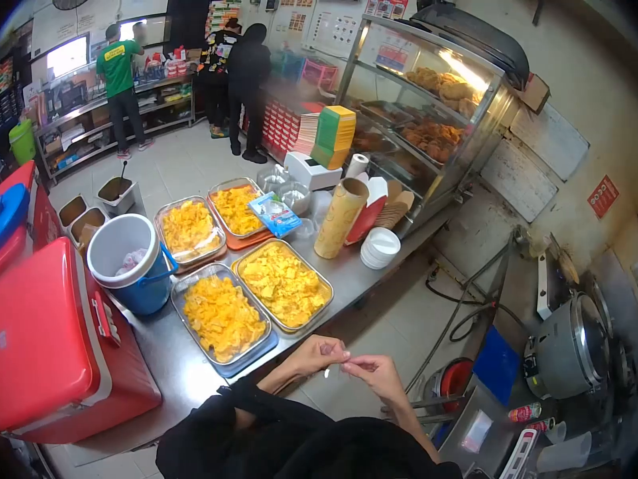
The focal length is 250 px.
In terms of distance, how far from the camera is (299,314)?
2.341ft

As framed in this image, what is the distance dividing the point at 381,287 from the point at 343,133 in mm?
1148

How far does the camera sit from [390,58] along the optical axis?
152.8 centimetres

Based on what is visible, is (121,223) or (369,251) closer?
(121,223)

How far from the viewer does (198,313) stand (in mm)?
604

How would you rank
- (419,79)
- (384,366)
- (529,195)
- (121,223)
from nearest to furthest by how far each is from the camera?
1. (384,366)
2. (121,223)
3. (419,79)
4. (529,195)

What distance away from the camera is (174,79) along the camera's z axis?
1946 mm

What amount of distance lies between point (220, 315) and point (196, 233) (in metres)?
0.323

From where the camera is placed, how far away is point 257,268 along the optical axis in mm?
754

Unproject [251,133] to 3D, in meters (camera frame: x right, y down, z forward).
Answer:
(-0.702, -1.103, 2.321)

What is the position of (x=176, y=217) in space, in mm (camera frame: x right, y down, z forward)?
(-526, -80, 796)

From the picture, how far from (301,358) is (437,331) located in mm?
1603

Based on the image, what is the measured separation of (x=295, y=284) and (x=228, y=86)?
7.082 ft

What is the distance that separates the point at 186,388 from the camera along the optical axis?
0.501 m

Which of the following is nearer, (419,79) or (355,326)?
(419,79)

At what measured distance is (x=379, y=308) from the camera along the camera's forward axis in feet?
5.398

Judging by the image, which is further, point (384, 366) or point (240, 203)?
point (240, 203)

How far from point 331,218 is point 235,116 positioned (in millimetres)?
2032

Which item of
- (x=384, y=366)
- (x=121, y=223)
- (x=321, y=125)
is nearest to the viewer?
(x=384, y=366)

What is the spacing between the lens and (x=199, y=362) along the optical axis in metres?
0.547

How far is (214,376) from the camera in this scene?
541mm

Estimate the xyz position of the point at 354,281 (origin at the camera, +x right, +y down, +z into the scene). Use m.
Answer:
(0.132, 0.156, 0.911)

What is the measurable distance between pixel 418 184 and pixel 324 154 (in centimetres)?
42.9
